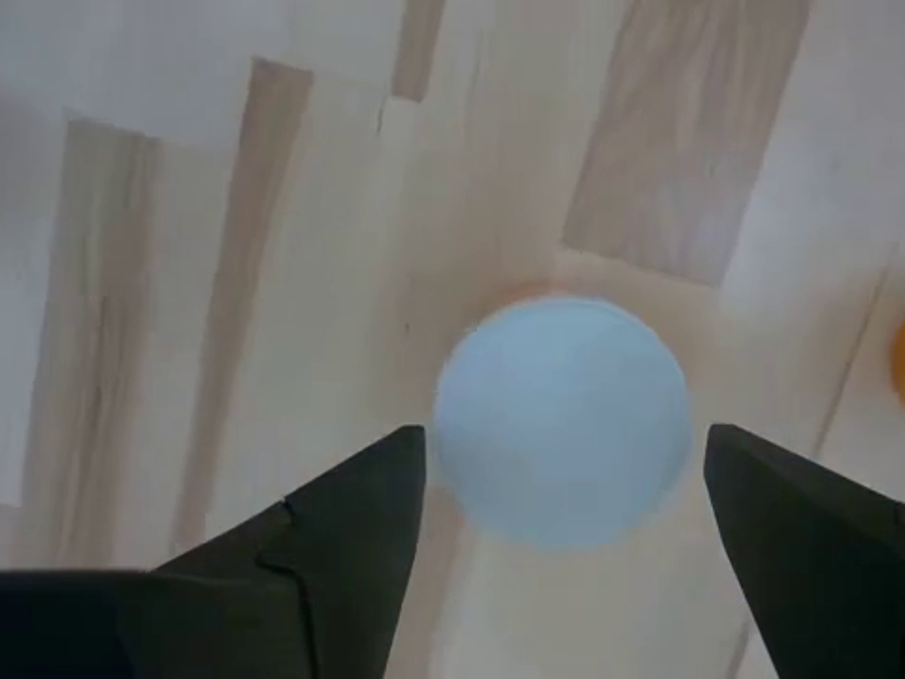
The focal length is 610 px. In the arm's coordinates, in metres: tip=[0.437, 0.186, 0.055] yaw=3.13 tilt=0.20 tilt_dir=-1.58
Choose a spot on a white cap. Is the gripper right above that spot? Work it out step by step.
White cap: at (560, 419)
Going straight down, the gripper lands at: (569, 447)
Gap right in the picture: about -0.002 m
Gap up in the picture: about 0.006 m
Picture right, in the arm's axes = (cos(yaw), sin(yaw)) = (cos(3.13), sin(3.13)) = (-1.000, 0.012)
Picture up, in the arm's axes = (-sin(yaw), cos(yaw)) = (-0.012, -1.000)
Move = gap right * picture right + gap up * picture up = -0.002 * (-1.000, 0.012) + 0.006 * (-0.012, -1.000) = (0.002, -0.006) m
Target = tip + move = (0.437, 0.186) + (0.002, -0.006) = (0.439, 0.180) m
Length of the move = sqrt(0.002^2 + (-0.006)^2) = 0.006 m
Lined up (within 0.02 m)? 0.006 < 0.02, so yes
